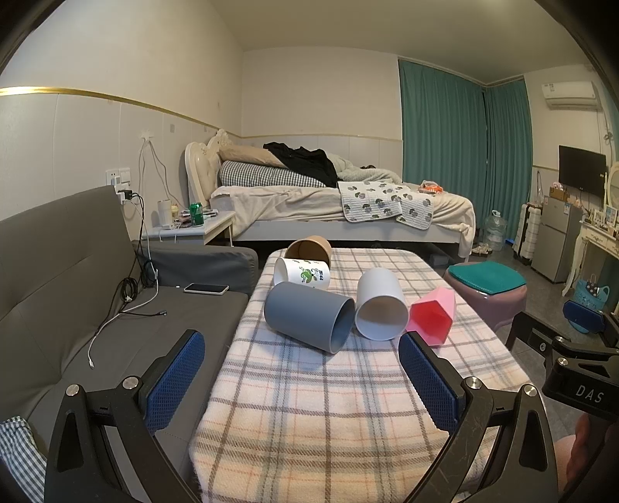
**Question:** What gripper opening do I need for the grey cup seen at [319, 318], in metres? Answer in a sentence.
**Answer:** The grey cup seen at [319, 318] has a width of 0.065 metres.

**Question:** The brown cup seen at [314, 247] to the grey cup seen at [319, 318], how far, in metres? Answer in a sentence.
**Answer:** The 3D distance between the brown cup seen at [314, 247] and the grey cup seen at [319, 318] comes to 0.207 metres.

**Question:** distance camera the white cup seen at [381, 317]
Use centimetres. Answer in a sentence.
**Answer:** From the viewpoint of this photo, the white cup seen at [381, 317] is 30.3 centimetres away.

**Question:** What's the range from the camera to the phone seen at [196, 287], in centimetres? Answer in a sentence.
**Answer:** The estimated depth of the phone seen at [196, 287] from the camera is 84.0 centimetres.

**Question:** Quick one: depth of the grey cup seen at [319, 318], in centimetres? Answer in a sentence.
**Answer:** The grey cup seen at [319, 318] has a depth from the camera of 25.8 centimetres.

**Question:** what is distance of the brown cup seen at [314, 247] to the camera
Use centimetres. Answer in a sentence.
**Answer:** The z-distance from the camera to the brown cup seen at [314, 247] is 44.3 centimetres.

